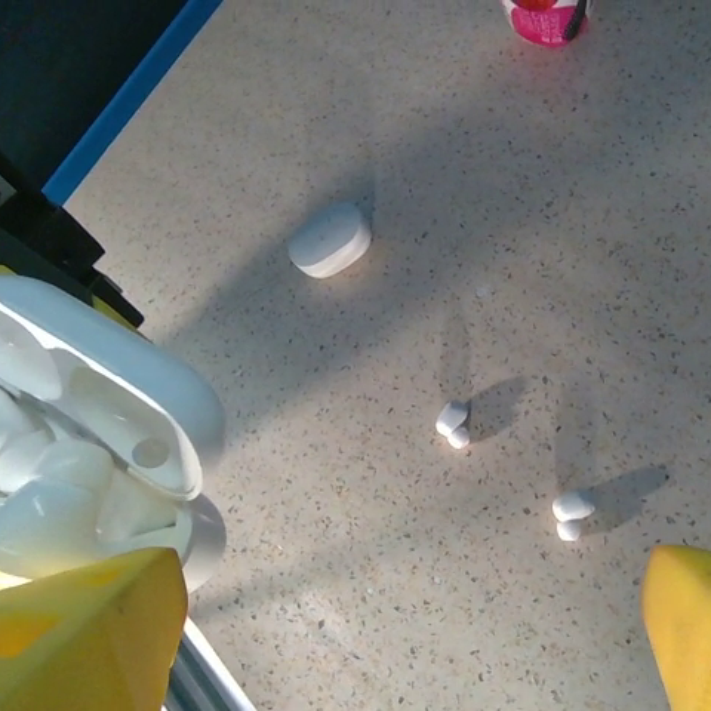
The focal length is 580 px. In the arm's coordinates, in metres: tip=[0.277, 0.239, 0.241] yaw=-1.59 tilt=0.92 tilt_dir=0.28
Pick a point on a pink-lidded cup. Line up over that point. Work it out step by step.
Pink-lidded cup: pixel (547, 22)
Spot straight below the gripper: (580, 596)
Offset right in the image ≈ 0.028 m, ignoring height (the point only appears left of the landing spot because of the viewpoint)
Offset up in the image ≈ 0.360 m
Image right, in the arm's axes = (cos(yaw), sin(yaw)) = (cos(-1.59), sin(-1.59)) = (-0.019, -1.000)
Image up, in the arm's axes = (-sin(yaw), cos(yaw)) = (1.000, -0.019)
Move = offset right × image right + offset up × image up = 0.028 × (-0.019, -1.000) + 0.360 × (1.000, -0.019) = (0.359, -0.035) m
New position = tip + move = (0.277, 0.239) + (0.359, -0.035) = (0.636, 0.204) m
Length of the move = √(0.359² + (-0.035)²) = 0.361 m
Lined up before the move (within 0.02 m)? 0.361 ≥ 0.02, so no
